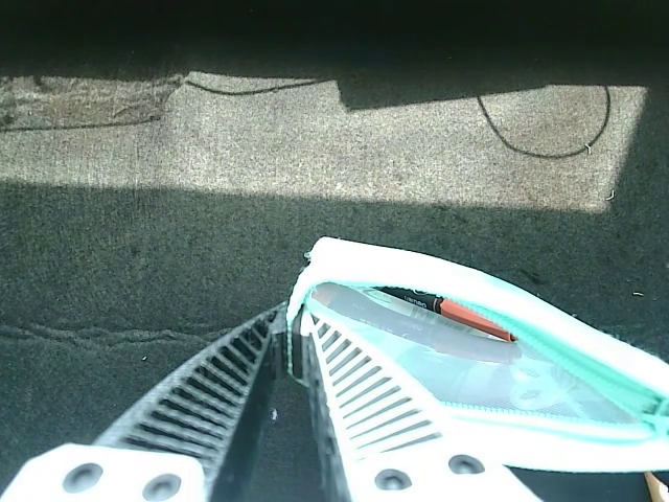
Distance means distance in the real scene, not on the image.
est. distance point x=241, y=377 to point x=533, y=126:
246 mm
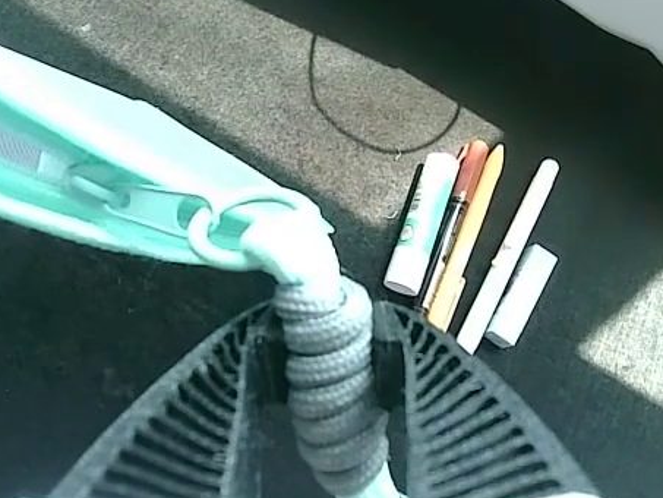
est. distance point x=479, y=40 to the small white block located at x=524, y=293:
175 mm
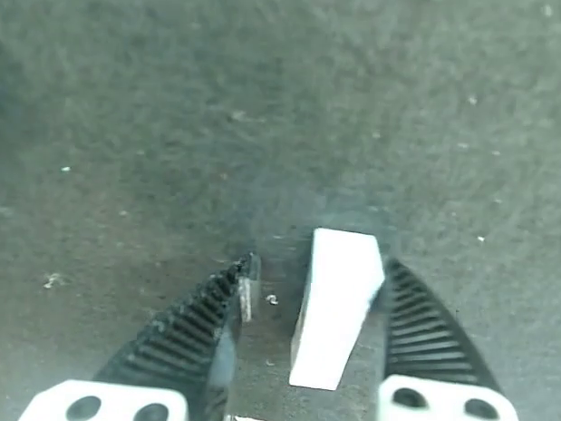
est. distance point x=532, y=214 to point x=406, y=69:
57 mm
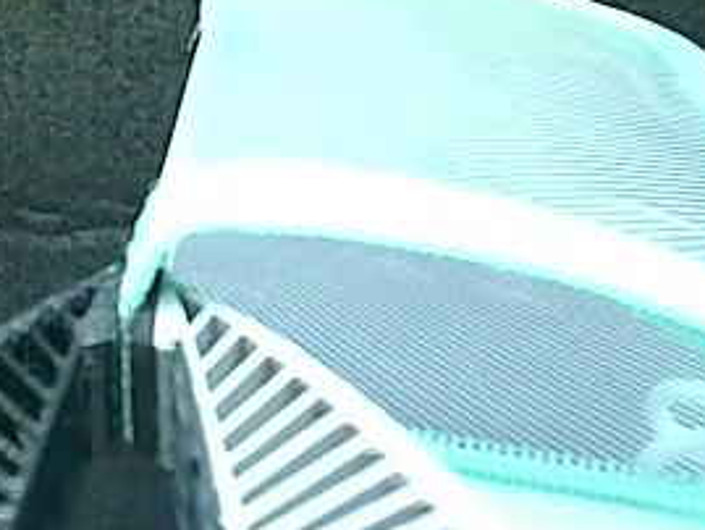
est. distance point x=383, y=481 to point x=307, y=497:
6 mm
